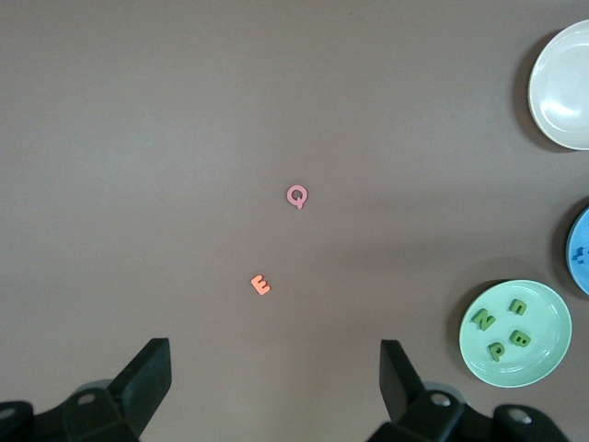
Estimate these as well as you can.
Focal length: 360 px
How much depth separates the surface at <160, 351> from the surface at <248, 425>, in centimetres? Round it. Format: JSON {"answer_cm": 52}
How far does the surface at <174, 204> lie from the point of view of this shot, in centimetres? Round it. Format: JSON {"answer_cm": 60}
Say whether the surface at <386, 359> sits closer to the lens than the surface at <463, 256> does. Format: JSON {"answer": true}
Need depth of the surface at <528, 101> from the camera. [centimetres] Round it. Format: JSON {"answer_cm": 57}
